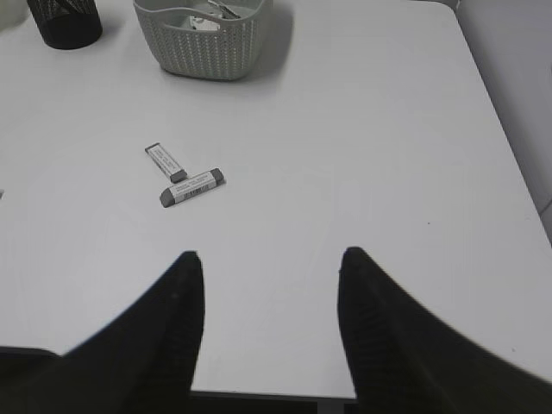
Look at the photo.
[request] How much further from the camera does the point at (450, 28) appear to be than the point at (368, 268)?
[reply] By about 21 inches.
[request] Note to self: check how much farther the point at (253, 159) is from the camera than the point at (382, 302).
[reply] 14 inches, approximately.
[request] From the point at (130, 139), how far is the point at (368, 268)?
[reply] Best guess: 16 inches.
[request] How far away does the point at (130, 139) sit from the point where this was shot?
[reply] 18 inches.
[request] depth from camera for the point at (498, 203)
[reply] It's about 17 inches away.
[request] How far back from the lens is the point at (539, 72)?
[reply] Around 18 inches.
